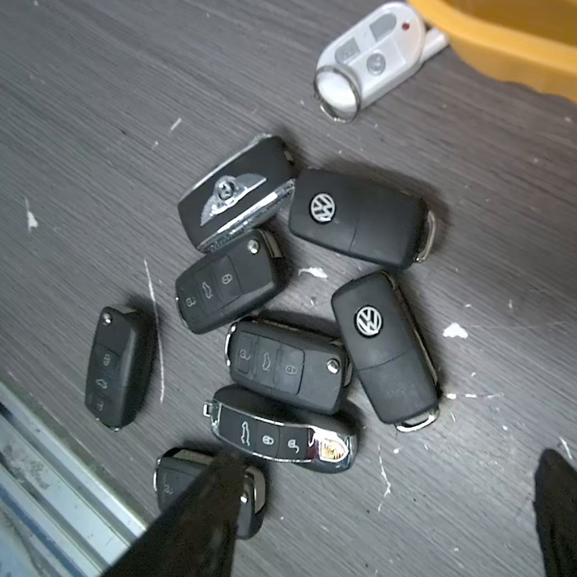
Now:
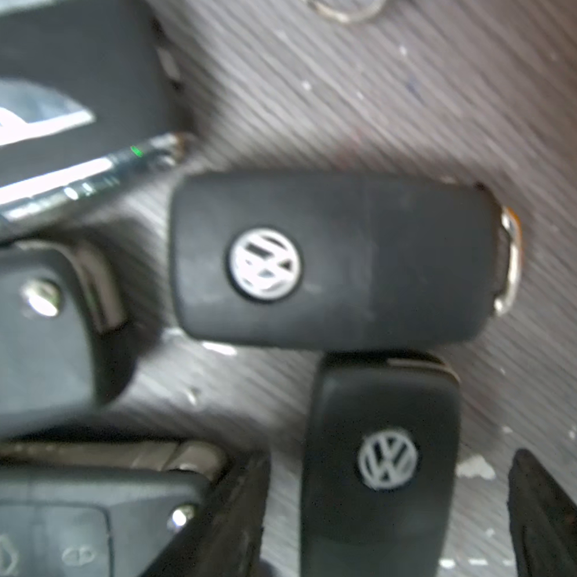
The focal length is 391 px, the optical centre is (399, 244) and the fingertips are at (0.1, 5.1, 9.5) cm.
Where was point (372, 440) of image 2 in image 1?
[360, 311]
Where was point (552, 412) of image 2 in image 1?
[493, 292]
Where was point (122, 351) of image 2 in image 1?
[281, 266]
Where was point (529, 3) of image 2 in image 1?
[427, 87]
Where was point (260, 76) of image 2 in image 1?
[321, 153]
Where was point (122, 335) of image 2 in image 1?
[280, 261]
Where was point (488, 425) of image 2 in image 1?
[456, 303]
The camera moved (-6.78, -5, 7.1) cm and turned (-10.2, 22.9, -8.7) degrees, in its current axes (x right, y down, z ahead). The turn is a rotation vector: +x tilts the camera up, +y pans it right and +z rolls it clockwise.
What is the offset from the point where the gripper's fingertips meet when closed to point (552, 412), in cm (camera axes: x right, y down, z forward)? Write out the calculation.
Same point in image 1: (493, 292)
Lens distortion: small
Without the rotation = (493, 292) rotated by (10.2, -22.9, 8.7) degrees = (332, 223)
Disparity in x = 332 - 552 = -220 px
Pixels from centre = 332 - 399 = -67 px
Depth = (focal length * move right - pixels from centre * move ahead) / disparity = (391 * (-6.78) - (-67) * 7.1) / (-220) = (-2650.98 - (-475.7)) / (-220) = -2175.28 / (-220) = 9.9 cm
Right of the camera: about 3.9 cm
Down from the camera: about 4.0 cm
From the fingertips = (right, down, depth) - fingertips = (3.9, 4.0, 9.9) - (0.1, 5.1, 9.5) = (3.8, -1.1, 0.4) cm
Would the fingertips close on that exact spot? maybe
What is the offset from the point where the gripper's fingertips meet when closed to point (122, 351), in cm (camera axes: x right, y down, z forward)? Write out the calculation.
Same point in image 1: (281, 266)
Lens distortion: small
Without the rotation = (281, 266) rotated by (10.2, -22.9, 8.7) degrees = (75, 155)
Disparity in y = 155 - 351 = -196 px
Pixels from centre = 155 - 244 = -89 px
Depth = (focal length * move down - pixels from centre * move ahead) / disparity = (391 * (-5) - (-89) * 7.1) / (-196) = (-1955 - (-631.9)) / (-196) = -1323.1 / (-196) = 6.8 cm
Right of the camera: about -4.8 cm
Down from the camera: about 1.7 cm
From the fingertips = (right, down, depth) - fingertips = (-4.8, 1.7, 6.8) - (0.1, 5.1, 9.5) = (-4.9, -3.4, -2.7) cm
Would the fingertips close on that exact spot? no
